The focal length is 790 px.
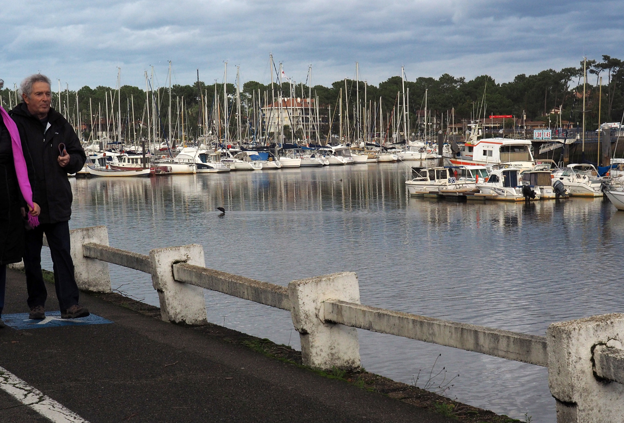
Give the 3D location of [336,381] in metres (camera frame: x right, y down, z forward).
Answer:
(0.19, 1.29, 6.00)

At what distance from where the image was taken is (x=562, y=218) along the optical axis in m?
35.6

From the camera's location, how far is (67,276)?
766cm

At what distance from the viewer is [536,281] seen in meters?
20.1

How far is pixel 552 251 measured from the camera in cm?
2567

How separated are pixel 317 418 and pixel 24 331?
3.50 m

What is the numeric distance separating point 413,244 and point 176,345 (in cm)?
2108

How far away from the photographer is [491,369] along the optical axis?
36.8ft

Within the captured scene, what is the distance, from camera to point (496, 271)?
21692 mm

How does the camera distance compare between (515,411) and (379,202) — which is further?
(379,202)

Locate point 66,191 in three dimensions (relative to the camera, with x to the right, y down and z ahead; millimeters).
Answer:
(-2350, -188, 7482)

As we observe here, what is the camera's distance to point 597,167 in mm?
62131

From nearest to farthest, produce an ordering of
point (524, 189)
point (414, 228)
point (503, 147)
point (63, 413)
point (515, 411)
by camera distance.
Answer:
1. point (63, 413)
2. point (515, 411)
3. point (414, 228)
4. point (524, 189)
5. point (503, 147)

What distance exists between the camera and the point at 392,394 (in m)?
5.79

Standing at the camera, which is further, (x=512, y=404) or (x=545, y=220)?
(x=545, y=220)

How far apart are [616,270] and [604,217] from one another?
14700 mm

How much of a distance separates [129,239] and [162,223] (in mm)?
6069

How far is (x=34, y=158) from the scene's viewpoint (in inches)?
288

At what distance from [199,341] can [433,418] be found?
2.67 m

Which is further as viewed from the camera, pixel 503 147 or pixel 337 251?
pixel 503 147

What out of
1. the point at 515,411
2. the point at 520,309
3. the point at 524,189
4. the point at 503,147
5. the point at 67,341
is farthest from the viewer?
the point at 503,147

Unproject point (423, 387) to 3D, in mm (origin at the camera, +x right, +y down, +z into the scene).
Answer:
(1380, 2170, 9717)

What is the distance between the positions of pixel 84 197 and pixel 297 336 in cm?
4423
